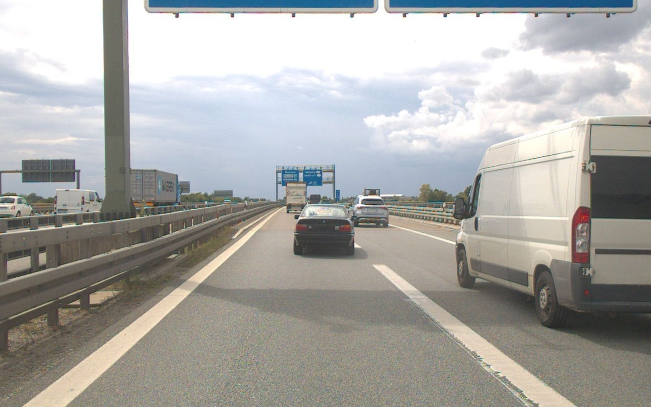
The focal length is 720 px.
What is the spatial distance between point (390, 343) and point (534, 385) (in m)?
1.96

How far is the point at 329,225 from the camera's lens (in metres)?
18.1

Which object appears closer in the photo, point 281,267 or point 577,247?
point 577,247

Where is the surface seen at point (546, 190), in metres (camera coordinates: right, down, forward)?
(2.79, -0.16, 9.07)

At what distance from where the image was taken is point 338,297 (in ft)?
37.1

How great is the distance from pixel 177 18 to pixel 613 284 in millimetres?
10584

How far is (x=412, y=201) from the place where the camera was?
61.0m

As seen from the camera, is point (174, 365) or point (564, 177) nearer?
point (174, 365)

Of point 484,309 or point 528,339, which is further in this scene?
point 484,309

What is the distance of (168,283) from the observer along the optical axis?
1286cm

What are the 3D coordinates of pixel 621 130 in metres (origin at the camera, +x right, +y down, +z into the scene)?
(3.06, -0.72, 7.45)

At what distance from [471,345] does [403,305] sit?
2.86m

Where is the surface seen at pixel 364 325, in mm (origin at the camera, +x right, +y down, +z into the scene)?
(477, 1418, 8800)

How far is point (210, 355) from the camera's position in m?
6.95

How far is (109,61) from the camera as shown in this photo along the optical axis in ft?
48.7

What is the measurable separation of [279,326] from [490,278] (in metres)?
4.21

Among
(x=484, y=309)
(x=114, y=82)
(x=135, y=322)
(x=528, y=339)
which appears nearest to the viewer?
(x=528, y=339)

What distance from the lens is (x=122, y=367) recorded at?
6.64m

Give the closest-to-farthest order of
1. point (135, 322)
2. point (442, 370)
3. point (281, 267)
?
point (442, 370) → point (135, 322) → point (281, 267)

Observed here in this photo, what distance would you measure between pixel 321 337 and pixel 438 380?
1971 mm

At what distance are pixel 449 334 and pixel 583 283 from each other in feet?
5.19

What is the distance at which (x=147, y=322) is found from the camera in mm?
8897

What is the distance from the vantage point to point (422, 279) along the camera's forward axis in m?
13.9
